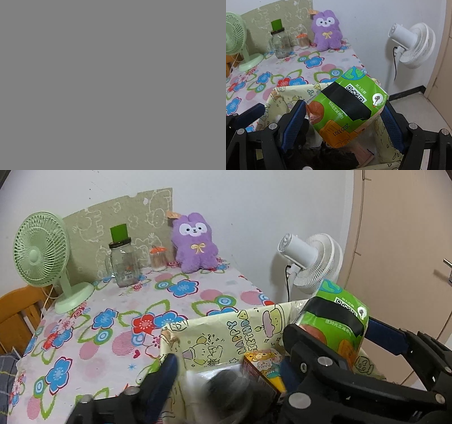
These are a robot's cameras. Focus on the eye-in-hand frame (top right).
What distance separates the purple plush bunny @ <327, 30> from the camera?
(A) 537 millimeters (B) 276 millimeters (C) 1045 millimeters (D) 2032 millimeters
(A) 537 millimeters
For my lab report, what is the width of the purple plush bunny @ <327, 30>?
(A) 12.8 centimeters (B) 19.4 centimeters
(A) 12.8 centimeters
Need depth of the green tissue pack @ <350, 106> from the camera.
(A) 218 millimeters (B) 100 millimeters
(B) 100 millimeters
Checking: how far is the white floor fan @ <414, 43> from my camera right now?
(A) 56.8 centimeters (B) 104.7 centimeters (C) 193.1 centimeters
(A) 56.8 centimeters
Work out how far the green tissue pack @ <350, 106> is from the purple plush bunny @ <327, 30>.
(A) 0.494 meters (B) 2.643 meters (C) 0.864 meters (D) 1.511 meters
(A) 0.494 meters
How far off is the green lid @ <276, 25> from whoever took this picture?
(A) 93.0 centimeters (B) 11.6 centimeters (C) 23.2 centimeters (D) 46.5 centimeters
(D) 46.5 centimeters
